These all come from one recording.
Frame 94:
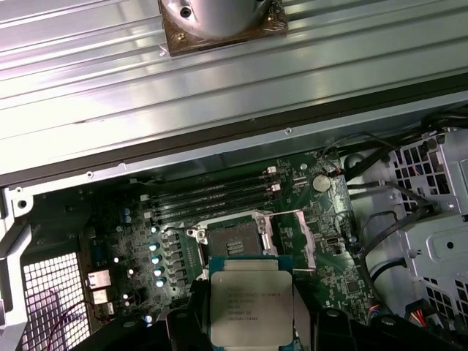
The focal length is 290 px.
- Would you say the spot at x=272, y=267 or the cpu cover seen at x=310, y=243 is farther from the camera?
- The cpu cover seen at x=310, y=243.
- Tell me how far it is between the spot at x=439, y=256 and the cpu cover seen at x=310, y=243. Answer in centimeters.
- 12.4 cm.
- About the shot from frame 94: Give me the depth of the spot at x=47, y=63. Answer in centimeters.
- 37.8 cm.
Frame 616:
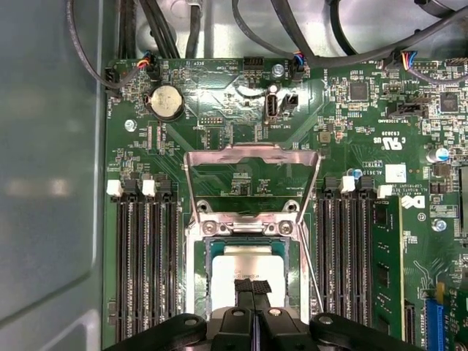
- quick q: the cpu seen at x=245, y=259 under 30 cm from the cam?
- Yes.
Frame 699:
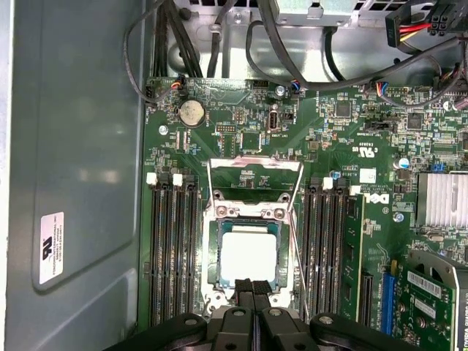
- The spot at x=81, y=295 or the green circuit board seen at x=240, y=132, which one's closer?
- The spot at x=81, y=295.
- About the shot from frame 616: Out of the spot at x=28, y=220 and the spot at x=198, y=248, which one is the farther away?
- The spot at x=198, y=248.
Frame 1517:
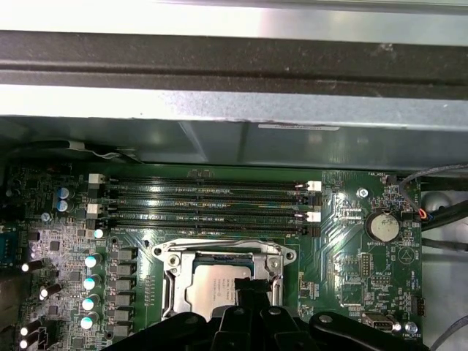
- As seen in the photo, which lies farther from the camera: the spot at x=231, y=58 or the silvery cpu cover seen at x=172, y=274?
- The silvery cpu cover seen at x=172, y=274.
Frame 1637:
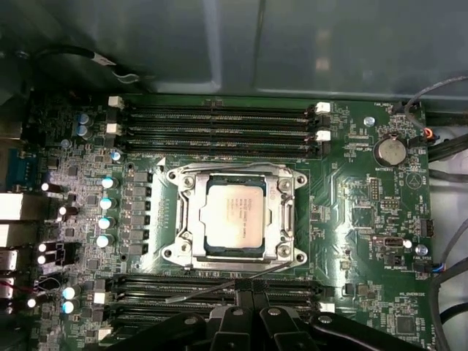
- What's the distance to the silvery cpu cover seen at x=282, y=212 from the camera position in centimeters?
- 20.3 cm.
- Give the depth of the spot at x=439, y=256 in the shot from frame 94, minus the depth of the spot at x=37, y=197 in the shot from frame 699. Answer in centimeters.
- 12.9 cm.
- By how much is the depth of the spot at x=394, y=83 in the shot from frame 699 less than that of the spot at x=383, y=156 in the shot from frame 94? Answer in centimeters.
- 10.7 cm.
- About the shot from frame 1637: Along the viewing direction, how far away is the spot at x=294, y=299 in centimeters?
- 19.8 cm.
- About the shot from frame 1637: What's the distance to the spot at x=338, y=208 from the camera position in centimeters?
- 21.0 cm.
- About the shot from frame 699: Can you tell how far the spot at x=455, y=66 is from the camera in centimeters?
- 22.6 cm.
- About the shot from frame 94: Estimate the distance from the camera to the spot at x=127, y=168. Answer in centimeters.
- 19.5 cm.
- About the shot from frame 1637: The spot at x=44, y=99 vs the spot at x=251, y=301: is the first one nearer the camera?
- No.
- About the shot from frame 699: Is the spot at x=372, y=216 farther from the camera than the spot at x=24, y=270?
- Yes.
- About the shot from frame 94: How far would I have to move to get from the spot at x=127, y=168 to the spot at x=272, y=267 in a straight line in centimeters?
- 11.4 cm.
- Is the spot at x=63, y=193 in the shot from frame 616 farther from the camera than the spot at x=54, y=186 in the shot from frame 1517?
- No.
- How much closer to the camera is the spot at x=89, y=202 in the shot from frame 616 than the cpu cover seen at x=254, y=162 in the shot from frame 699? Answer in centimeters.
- 6.2 cm.
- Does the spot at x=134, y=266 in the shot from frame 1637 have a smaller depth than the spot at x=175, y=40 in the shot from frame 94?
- Yes.
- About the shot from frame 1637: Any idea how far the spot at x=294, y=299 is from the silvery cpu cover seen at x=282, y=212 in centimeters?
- 6.0 cm.
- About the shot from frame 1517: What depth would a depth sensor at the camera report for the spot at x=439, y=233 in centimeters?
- 22.4 cm.
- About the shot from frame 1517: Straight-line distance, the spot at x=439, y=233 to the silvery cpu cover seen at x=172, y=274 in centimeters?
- 20.7 cm.
